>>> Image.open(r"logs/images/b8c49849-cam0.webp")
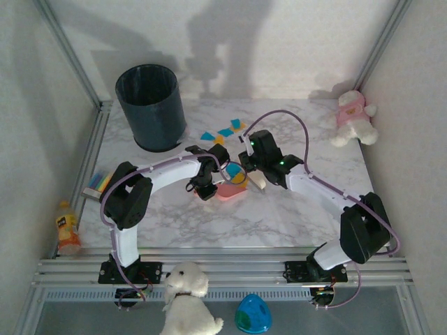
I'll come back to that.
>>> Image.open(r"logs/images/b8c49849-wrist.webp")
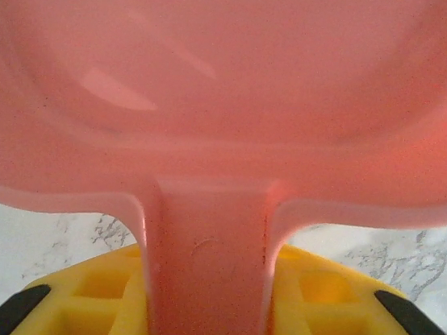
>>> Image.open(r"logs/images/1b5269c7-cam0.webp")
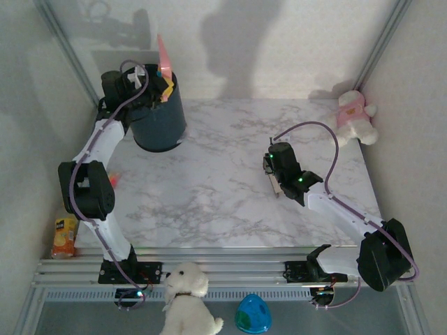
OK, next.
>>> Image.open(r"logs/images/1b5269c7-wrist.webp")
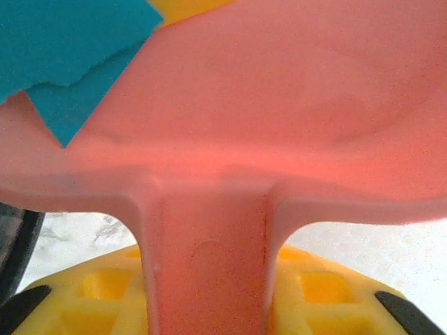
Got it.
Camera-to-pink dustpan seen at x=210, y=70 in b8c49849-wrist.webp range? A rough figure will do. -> Approx. 9 centimetres
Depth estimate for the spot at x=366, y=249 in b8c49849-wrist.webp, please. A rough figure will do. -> Approx. 13 centimetres
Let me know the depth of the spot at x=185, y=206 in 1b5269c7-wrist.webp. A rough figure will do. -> Approx. 7 centimetres
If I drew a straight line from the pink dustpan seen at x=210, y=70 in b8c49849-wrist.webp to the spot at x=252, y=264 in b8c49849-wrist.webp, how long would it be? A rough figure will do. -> Approx. 5 centimetres
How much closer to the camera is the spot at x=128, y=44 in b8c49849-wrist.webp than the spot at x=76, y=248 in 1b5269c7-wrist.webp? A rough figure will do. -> 38 centimetres
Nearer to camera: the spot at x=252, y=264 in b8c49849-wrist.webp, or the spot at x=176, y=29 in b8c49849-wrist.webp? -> The spot at x=252, y=264 in b8c49849-wrist.webp
